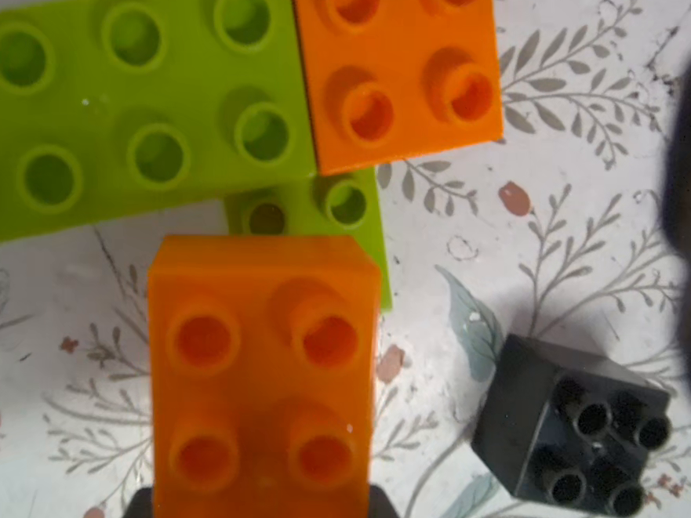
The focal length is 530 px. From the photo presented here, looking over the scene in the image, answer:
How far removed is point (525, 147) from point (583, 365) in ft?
0.161

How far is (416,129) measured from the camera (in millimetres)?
78

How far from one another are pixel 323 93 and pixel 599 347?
109mm

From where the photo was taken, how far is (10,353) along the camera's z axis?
4.32 inches

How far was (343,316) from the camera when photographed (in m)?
0.070

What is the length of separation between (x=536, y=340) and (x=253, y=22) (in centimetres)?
10.5

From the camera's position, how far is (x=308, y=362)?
70 mm

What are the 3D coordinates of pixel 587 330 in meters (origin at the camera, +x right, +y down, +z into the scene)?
(0.059, 0.016, 0.146)

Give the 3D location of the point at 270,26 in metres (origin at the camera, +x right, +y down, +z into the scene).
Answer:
(-0.011, -0.030, 0.069)

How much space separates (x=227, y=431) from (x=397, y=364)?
71mm

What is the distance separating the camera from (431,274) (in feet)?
0.432

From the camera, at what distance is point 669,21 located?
132mm

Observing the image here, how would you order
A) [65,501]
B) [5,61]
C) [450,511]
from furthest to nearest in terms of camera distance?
[450,511], [65,501], [5,61]

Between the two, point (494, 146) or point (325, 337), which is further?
point (494, 146)

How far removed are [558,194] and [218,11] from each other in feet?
0.319

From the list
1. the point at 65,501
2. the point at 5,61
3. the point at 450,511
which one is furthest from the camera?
the point at 450,511

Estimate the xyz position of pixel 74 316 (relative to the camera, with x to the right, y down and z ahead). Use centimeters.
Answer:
(-6.1, 1.2, 11.2)

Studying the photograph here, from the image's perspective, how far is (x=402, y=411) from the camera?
139 millimetres

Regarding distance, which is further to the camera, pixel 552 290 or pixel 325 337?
pixel 552 290

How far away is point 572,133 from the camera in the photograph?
13.2 cm

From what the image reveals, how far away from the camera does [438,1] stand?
7.3 cm

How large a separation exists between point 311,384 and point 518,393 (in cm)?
7.7

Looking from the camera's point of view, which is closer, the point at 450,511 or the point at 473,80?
the point at 473,80
